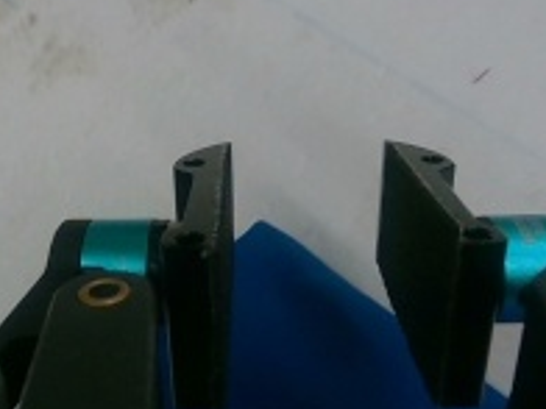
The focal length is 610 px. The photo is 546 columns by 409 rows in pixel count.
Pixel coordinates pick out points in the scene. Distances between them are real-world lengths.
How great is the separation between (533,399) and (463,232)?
21 mm

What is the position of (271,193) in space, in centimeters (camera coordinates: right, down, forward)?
(-0.1, -0.3, 14.6)

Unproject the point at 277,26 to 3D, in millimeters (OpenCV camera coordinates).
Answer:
(1, -51, 171)

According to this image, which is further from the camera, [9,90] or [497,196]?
[9,90]

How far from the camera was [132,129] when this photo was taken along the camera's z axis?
162 millimetres

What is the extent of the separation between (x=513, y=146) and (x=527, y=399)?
3.33 inches

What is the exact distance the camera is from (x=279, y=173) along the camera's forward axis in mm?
148

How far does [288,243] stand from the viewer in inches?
5.47

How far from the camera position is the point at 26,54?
18.0 centimetres

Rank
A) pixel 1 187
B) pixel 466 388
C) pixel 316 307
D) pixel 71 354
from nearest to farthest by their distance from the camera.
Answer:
pixel 71 354 → pixel 466 388 → pixel 316 307 → pixel 1 187

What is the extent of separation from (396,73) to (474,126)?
0.97 inches

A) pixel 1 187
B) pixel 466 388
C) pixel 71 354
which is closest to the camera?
pixel 71 354

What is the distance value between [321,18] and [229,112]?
39 millimetres

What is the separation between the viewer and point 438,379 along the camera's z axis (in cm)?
8.6

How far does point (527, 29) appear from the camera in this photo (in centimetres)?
15.9

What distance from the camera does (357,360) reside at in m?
0.12

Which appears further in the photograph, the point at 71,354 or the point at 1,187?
the point at 1,187

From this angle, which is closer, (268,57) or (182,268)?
(182,268)

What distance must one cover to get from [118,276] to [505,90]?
0.11 m

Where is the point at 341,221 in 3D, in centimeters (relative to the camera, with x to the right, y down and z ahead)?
(1.6, 0.4, 14.0)

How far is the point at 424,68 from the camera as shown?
0.16 metres

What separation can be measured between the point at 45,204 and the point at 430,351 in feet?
0.35

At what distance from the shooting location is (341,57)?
0.16 m
